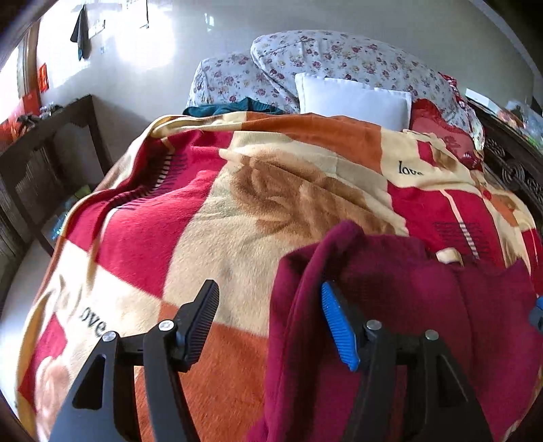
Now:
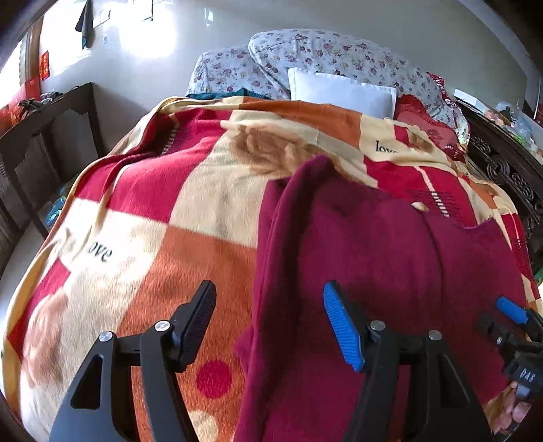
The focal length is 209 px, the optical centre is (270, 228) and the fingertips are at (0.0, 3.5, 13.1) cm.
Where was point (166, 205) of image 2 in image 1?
[158, 273]
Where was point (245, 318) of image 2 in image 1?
[257, 407]
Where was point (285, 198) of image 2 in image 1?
[306, 283]
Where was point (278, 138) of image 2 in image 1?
[290, 172]
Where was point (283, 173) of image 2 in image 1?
[298, 228]
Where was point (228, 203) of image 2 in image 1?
[230, 280]
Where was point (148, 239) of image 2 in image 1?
[141, 316]
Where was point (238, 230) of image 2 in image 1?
[244, 315]
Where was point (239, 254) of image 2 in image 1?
[248, 343]
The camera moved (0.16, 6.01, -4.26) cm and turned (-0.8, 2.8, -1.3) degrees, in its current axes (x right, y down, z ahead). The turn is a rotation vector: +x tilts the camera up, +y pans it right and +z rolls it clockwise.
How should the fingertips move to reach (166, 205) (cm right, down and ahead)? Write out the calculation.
Same point in image 1: (158, 273)
Lens distortion: too large to triangulate
Depth ~ 19.9 cm
Right of the camera ~ -10.9 cm
Down from the camera ~ -2.4 cm
From the fingertips = (right, down, depth) - fingertips = (-10.9, -2.4, 19.9) - (0.0, 3.5, 13.1) = (-10.9, -5.9, 6.8) cm
Between the fingers? no
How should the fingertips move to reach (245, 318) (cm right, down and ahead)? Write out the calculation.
Same point in image 1: (257, 407)
Lens distortion: too large to triangulate
Depth ~ 15.8 cm
Right of the camera ~ -2.0 cm
Down from the camera ~ 7.3 cm
From the fingertips = (right, down, depth) - fingertips = (-2.0, 7.3, 15.8) - (0.0, 3.5, 13.1) = (-2.0, 3.8, 2.7) cm
Between the fingers? no
